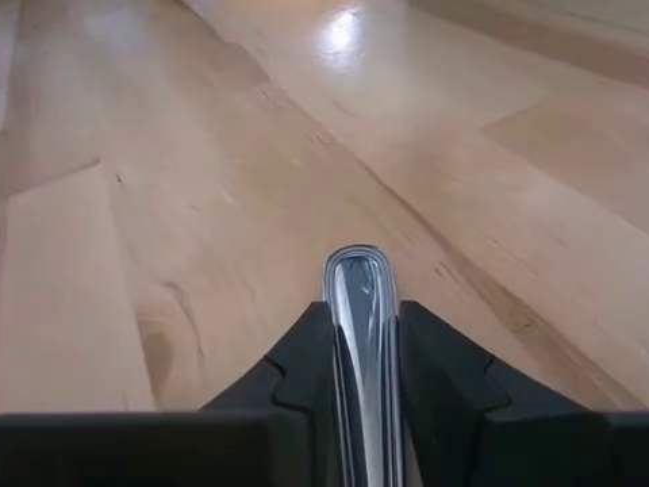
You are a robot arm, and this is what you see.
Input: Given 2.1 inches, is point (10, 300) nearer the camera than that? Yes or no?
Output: No
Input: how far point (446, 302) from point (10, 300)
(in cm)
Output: Approx. 11.0 centimetres
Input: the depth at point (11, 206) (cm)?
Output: Approx. 13.7 centimetres
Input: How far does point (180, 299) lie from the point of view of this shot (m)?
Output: Approx. 0.106 metres
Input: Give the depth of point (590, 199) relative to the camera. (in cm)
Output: Approx. 11.5 centimetres
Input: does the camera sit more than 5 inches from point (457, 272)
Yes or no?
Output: No
